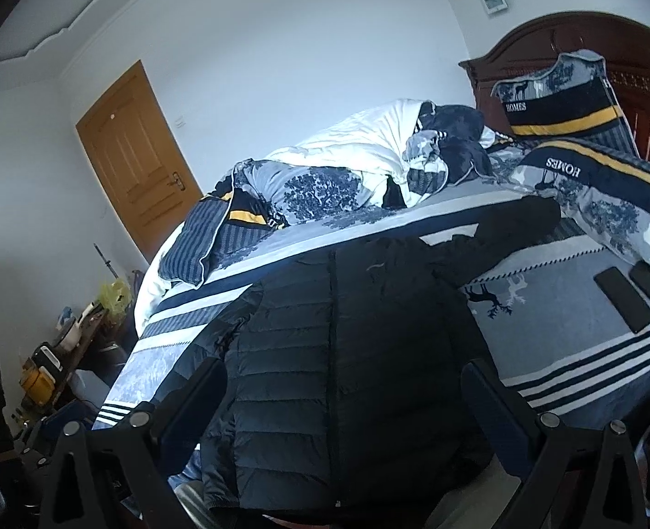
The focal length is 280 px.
**Which is nearer to the camera, would you say: point (477, 204) or point (301, 55)?**
point (477, 204)

**Estimate the distance from the camera to point (214, 104).**
5.9ft

**For this image, is point (153, 93) less than 3.1ft away from the camera? Yes or no?**
no

**Report the point-to-point distance between point (214, 104) and point (107, 334).**
6.0ft

**farther from camera: point (107, 334) or point (215, 153)?**
point (215, 153)

**Find the distance between point (307, 422) and the camera.**
1.3ft

